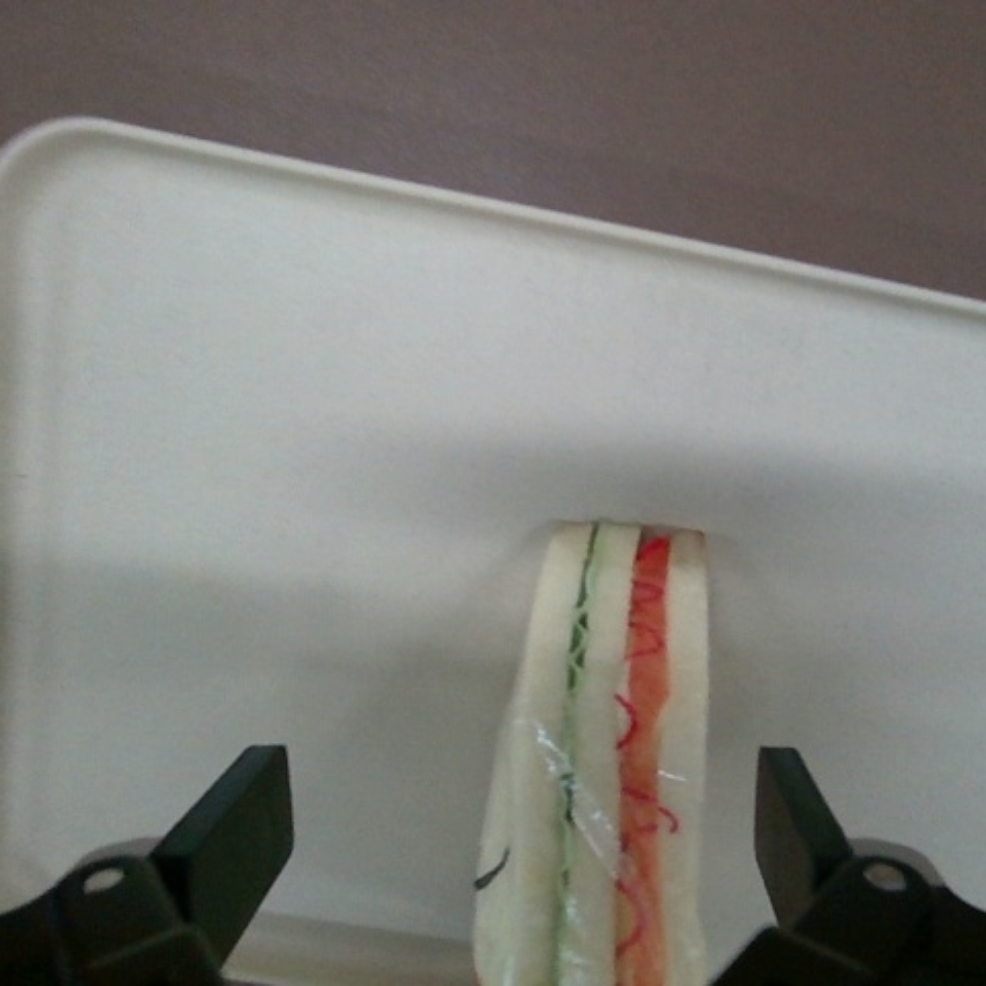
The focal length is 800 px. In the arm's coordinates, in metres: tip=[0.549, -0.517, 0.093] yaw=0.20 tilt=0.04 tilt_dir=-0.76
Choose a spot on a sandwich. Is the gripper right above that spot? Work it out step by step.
Sandwich: pixel (615, 763)
Where the gripper would land: (536, 685)
Gap right in the image ≈ 0.019 m
Gap up in the image ≈ -0.015 m
Image right, in the arm's axes = (cos(yaw), sin(yaw)) = (cos(0.20), sin(0.20)) = (0.980, 0.199)
Image up, in the arm's axes = (-sin(yaw), cos(yaw)) = (-0.199, 0.980)
Move = gap right * image right + gap up * image up = 0.019 * (0.980, 0.199) + (-0.015) * (-0.199, 0.980) = (0.022, -0.011) m
New position = tip + move = (0.549, -0.517) + (0.022, -0.011) = (0.571, -0.528) m
Distance to move = sqrt(0.022^2 + (-0.011)^2) = 0.025 m
Lined up (within 0.02 m)? 0.025 >= 0.02, so no
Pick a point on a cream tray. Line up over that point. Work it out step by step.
Cream tray: pixel (296, 452)
Where the gripper would land: (536, 685)
Gap right in the image ≈ -0.072 m
Gap up in the image ≈ 0.053 m
Image right, in the arm's axes = (cos(yaw), sin(yaw)) = (cos(0.20), sin(0.20)) = (0.980, 0.199)
Image up, in the arm's axes = (-sin(yaw), cos(yaw)) = (-0.199, 0.980)
Move = gap right * image right + gap up * image up = -0.072 * (0.980, 0.199) + 0.053 * (-0.199, 0.980) = (-0.081, 0.038) m
New position = tip + move = (0.549, -0.517) + (-0.081, 0.038) = (0.468, -0.479) m
Distance to move = sqrt((-0.081)^2 + 0.038^2) = 0.089 m
Lined up already (within 0.02 m)? 0.089 >= 0.02, so no
